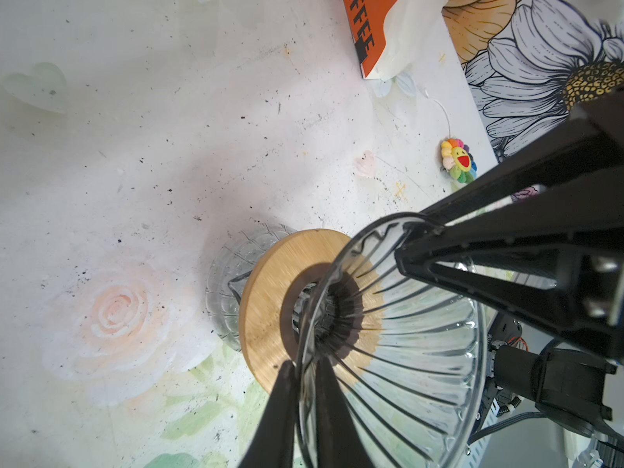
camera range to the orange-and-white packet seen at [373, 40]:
29.4 cm
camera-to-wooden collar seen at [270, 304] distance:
14.5 cm
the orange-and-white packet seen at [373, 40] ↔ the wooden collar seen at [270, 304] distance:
29.9 cm
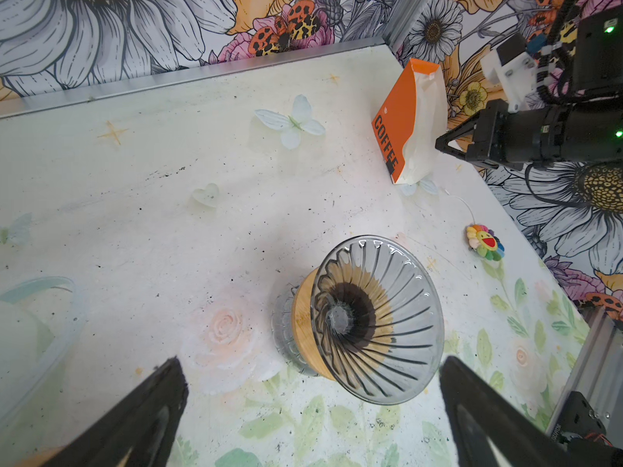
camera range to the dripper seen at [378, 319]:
24.5 cm
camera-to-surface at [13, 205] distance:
27.9 cm
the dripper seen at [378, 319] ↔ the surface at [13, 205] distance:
39.1 cm
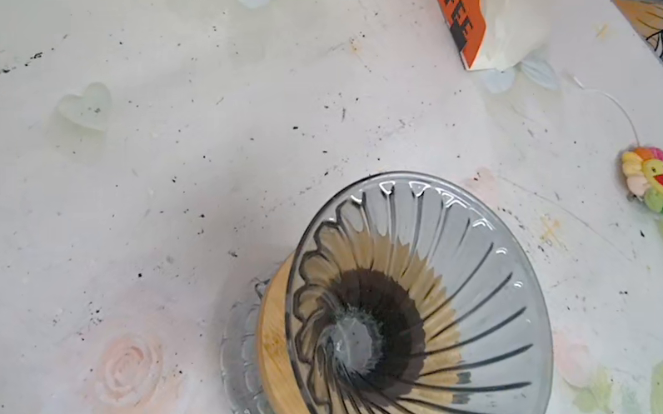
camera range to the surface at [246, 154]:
39.3 cm
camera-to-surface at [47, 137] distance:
35.1 cm
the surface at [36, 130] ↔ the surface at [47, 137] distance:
0.8 cm
